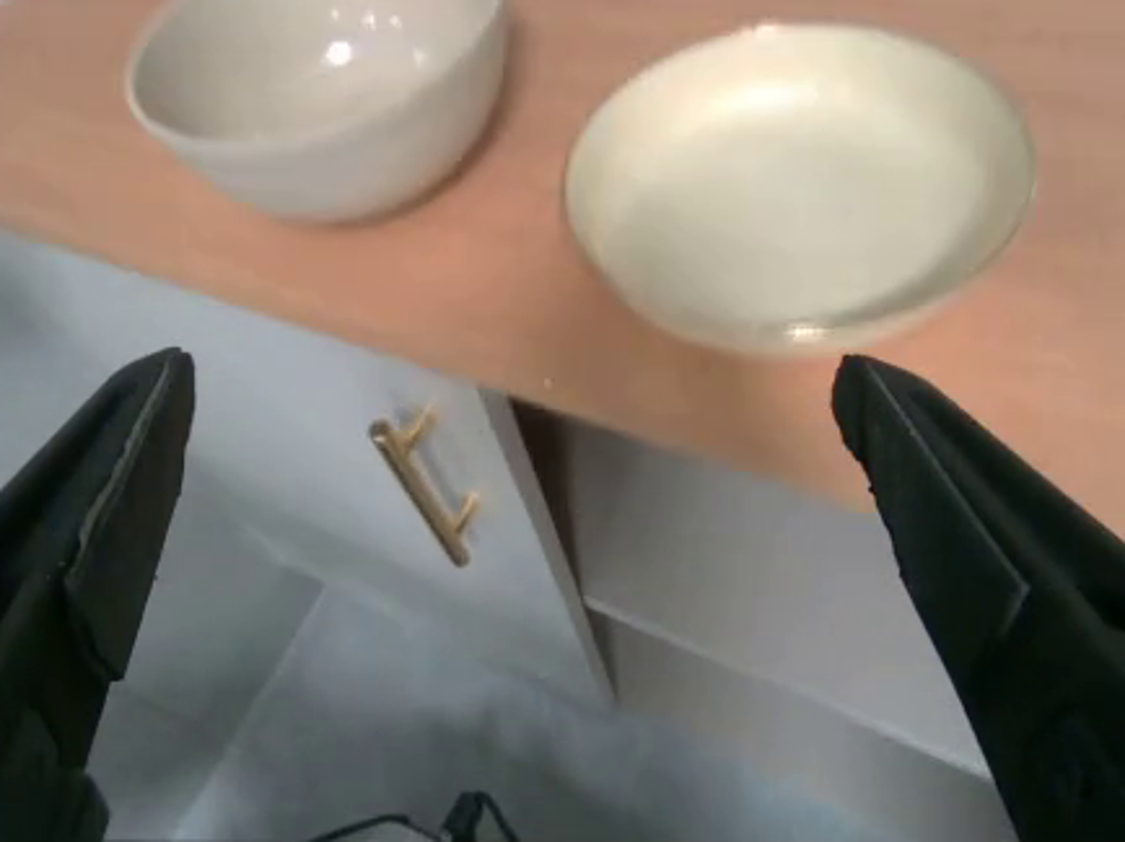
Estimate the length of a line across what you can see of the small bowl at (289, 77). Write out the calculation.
Physical span ≈ 14.6 cm
Edge pixels: (128, 77), (501, 77)
Span in the image = 501 − 128 = 373 px
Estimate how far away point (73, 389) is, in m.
0.688
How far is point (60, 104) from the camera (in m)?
0.452
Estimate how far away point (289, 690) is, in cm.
105.8
